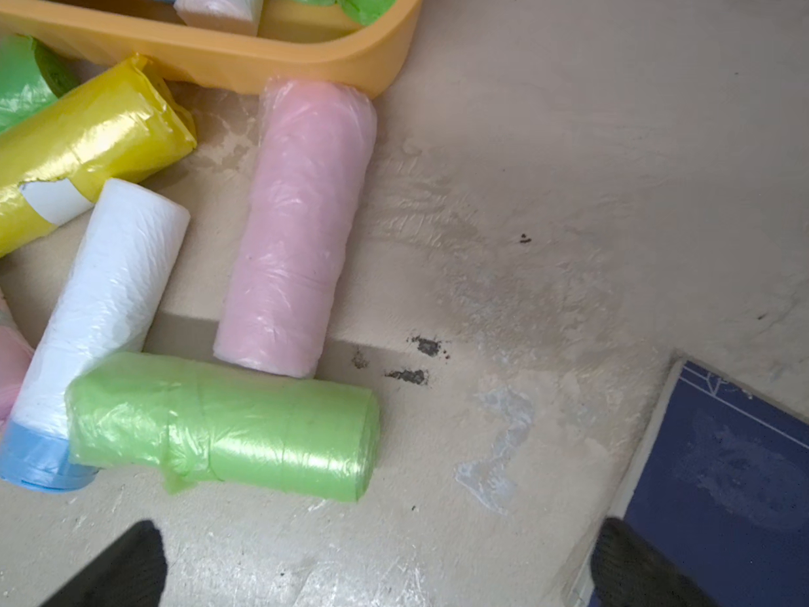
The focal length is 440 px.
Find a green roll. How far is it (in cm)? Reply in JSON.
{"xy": [225, 425], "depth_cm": 20.0}
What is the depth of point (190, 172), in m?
0.269
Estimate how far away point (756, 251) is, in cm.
24.0
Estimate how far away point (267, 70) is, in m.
0.213
